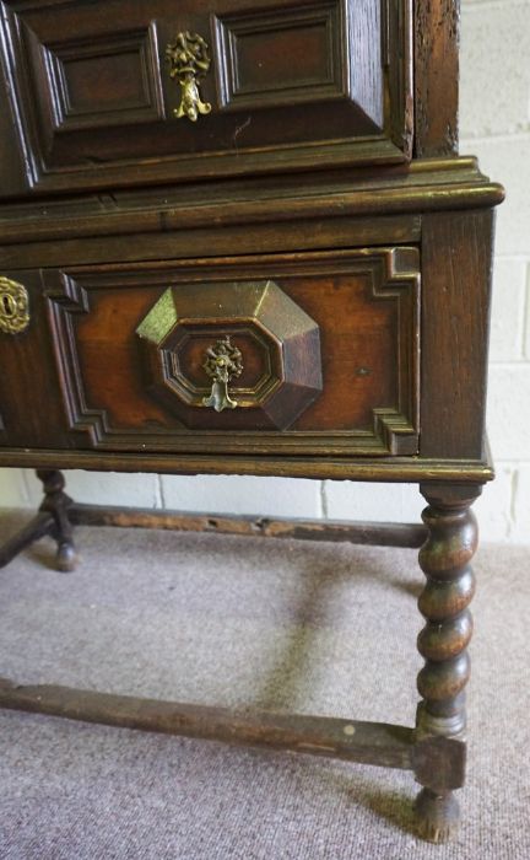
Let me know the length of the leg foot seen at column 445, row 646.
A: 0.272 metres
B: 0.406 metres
B

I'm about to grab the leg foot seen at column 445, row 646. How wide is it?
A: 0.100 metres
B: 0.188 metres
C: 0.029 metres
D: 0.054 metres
D

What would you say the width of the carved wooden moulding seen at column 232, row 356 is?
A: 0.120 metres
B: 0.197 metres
B

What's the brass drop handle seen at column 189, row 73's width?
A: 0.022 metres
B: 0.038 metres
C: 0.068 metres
B

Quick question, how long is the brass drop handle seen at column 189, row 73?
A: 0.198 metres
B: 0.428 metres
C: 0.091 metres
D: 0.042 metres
C

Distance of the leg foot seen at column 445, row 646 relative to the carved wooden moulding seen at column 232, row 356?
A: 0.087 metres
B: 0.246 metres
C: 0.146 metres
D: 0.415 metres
D

